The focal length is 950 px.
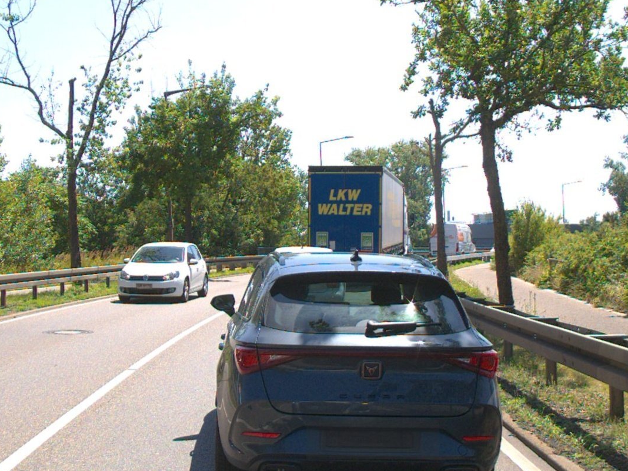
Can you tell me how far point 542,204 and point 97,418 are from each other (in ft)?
98.3

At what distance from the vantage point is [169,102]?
3815cm

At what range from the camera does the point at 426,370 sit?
508 centimetres

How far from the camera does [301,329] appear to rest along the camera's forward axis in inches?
205

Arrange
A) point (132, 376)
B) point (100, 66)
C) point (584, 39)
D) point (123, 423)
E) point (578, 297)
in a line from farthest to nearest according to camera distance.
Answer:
1. point (100, 66)
2. point (578, 297)
3. point (584, 39)
4. point (132, 376)
5. point (123, 423)

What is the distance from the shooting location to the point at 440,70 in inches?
693

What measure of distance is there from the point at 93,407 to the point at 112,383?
1.49m

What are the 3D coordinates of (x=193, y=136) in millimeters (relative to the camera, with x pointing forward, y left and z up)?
(37628, 4818, 3765)

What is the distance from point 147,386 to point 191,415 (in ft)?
5.80

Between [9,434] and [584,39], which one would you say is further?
[584,39]

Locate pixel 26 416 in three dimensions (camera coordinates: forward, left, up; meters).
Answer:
(8.15, 2.52, -1.51)

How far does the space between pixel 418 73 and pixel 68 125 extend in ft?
51.9

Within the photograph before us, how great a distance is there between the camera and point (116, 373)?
11.1 meters

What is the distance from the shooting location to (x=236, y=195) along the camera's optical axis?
55.5 metres

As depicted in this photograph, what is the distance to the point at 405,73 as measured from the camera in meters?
15.1

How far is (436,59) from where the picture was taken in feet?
56.1

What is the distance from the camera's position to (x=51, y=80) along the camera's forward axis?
27.1m

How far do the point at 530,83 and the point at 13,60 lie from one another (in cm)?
1547

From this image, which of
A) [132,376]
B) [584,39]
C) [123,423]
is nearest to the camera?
[123,423]

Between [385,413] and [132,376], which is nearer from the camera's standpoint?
[385,413]

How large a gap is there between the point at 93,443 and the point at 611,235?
75.8 feet

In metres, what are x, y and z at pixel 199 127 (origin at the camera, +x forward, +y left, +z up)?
(38.95, 4.74, 4.27)

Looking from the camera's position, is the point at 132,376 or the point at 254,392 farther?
the point at 132,376
